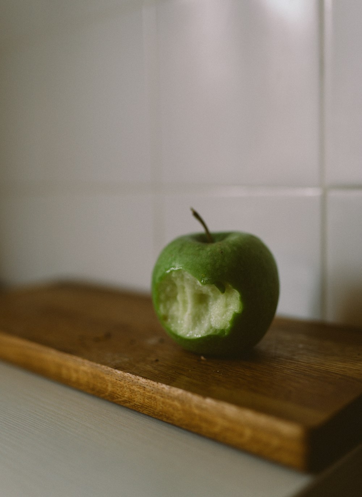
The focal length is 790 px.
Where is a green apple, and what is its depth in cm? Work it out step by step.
Pixel: (215, 291)
Edges: (172, 241), (258, 341)
Apparent span = sqrt((258 - 172)^2 + (341 - 241)^2) = 132 px
True span: about 7.7 cm
Distance from the camera = focal length * true span / apparent span = 790 * 7.7 / 132 = 46.1 cm
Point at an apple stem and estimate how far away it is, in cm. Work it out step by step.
Pixel: (203, 224)
Edges: (191, 207), (213, 242)
Apparent span = sqrt((213 - 191)^2 + (242 - 207)^2) = 41 px
True span: about 2.5 cm
Distance from the camera = focal length * true span / apparent span = 790 * 2.5 / 41 = 48.2 cm
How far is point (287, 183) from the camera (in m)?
0.547
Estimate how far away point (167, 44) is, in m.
0.604
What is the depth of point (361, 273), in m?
0.522
